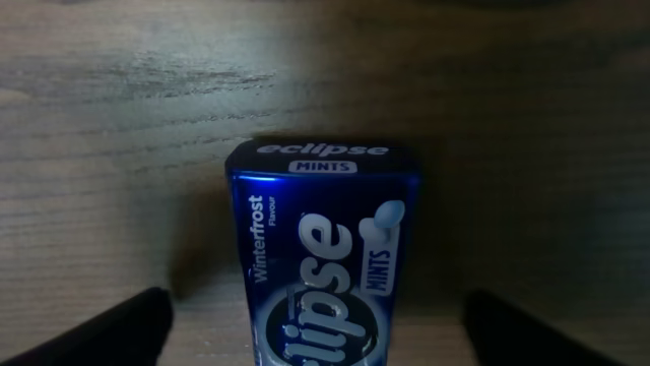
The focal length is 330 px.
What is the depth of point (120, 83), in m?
0.078
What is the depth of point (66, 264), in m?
0.098
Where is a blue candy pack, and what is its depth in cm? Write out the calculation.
Location: (323, 193)
Edges: (239, 252), (402, 252)
Size in the image = 402 - 239 = 163 px
Actual size ≈ 3.5 cm
Depth = focal length · actual size / size in the image = 330 · 3.5 / 163 = 7.1 cm
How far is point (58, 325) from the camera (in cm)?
10.8
